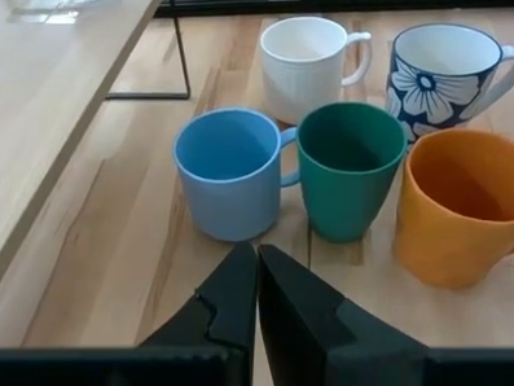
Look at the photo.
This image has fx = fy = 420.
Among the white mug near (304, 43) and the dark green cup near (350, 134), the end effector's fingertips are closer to the dark green cup.
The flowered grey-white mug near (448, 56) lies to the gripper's right.
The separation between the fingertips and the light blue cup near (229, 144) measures eleven inches.
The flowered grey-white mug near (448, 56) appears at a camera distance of fifteen inches.
